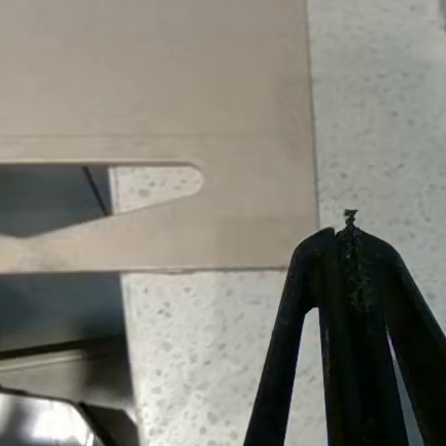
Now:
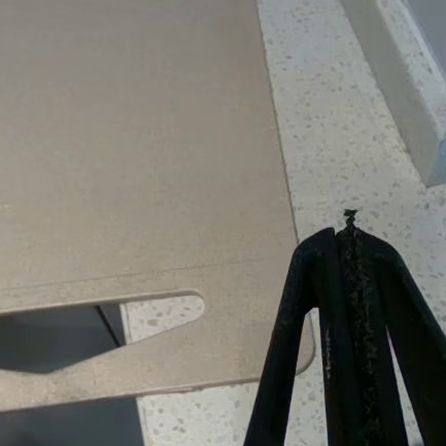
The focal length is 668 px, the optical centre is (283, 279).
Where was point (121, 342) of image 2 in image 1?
[107, 209]
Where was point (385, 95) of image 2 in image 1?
out of view
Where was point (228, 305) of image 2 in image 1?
[228, 183]
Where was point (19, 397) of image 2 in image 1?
out of view
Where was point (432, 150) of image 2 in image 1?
out of view
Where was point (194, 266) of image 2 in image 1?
[194, 134]
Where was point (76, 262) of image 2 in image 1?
[61, 114]
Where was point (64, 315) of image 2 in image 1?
[44, 173]
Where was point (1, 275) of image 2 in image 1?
out of view
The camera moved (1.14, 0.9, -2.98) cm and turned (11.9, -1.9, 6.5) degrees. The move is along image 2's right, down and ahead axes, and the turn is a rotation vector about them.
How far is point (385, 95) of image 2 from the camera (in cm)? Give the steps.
In image 1: out of view, so can't triangulate
Depth by eye: about 37.9 cm
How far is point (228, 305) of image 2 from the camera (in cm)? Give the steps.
In image 1: (228, 183)
Lens distortion: small
Without the rotation = (228, 183) rotated by (-11.9, 1.9, -6.5) degrees = (248, 328)
Shift in y = 328 - 305 = 23 px
Pixels from centre = 328 - 279 = 49 px
Depth = (focal length * move down - pixels from centre * move ahead) / shift = (668 * 0.9 - 49 * (-2.98)) / 23 = (601.2 - (-146.02)) / 23 = 747.22 / 23 = 32.5 cm
